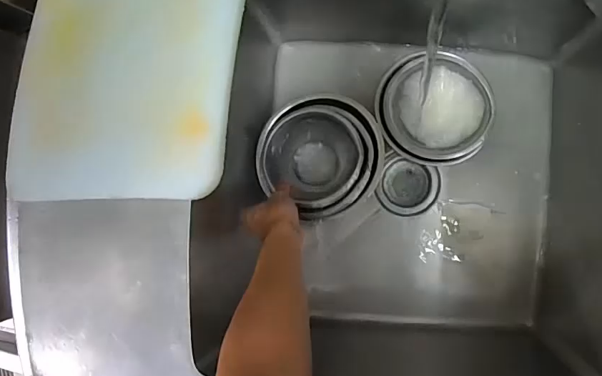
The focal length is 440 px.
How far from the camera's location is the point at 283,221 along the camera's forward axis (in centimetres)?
56.0

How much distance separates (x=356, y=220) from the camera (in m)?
0.77

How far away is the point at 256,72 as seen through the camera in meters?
0.71

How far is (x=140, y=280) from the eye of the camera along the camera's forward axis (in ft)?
1.65

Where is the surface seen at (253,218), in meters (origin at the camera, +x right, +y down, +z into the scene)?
(-0.065, 0.040, 0.596)

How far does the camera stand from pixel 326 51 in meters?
0.79

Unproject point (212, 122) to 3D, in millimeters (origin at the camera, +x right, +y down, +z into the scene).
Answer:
(-98, -73, 473)

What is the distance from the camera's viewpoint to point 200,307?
519mm

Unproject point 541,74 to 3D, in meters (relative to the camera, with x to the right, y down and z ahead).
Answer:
(0.411, -0.221, 0.683)

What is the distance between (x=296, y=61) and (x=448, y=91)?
28.1 cm

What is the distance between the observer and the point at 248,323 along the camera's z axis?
0.40 meters

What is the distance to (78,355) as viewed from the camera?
0.52m

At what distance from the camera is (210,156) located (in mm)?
475
